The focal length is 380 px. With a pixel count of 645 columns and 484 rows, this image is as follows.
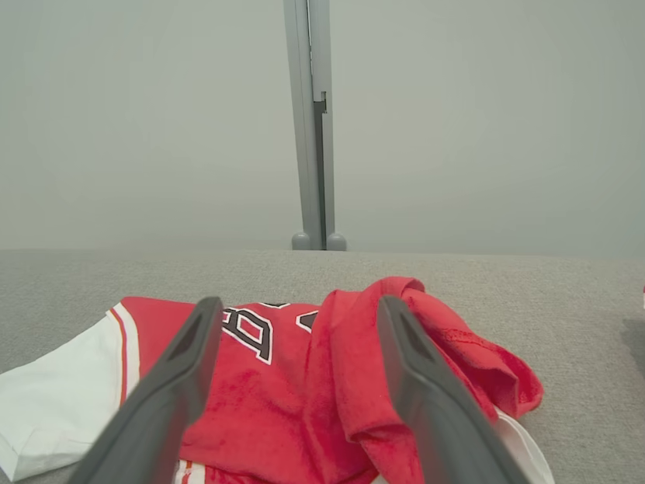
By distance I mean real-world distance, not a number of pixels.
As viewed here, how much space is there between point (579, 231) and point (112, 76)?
35.11 inches

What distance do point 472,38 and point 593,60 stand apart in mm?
175

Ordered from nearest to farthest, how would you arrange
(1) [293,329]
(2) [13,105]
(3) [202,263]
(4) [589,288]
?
(1) [293,329] → (4) [589,288] → (3) [202,263] → (2) [13,105]

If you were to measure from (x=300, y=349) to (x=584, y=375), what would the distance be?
7.76 inches

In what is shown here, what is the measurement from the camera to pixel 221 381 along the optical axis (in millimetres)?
220

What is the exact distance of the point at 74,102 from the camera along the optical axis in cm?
73.7

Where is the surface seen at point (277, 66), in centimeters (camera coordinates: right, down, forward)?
(-7.7, -29.4, 66.4)

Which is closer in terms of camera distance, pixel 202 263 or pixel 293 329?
pixel 293 329

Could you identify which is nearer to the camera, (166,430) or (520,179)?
(166,430)

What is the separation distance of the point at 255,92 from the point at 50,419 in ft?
1.96

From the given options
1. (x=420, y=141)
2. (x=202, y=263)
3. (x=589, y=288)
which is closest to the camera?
(x=589, y=288)

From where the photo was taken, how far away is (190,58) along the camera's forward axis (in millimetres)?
675

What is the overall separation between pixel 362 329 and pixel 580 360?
0.19m

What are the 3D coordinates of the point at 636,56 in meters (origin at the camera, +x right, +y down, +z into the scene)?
(0.444, -0.263, 0.581)

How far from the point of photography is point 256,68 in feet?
2.20

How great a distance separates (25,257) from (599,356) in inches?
25.30

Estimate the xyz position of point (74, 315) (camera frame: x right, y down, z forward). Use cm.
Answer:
(-23.4, 6.9, 34.0)

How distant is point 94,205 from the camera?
0.84m

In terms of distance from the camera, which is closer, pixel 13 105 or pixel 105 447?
pixel 105 447

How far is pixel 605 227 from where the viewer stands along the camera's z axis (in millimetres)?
699

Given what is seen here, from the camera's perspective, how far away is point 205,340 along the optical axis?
0.09 m

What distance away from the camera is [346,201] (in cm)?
75.6

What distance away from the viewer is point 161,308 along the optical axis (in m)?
0.31
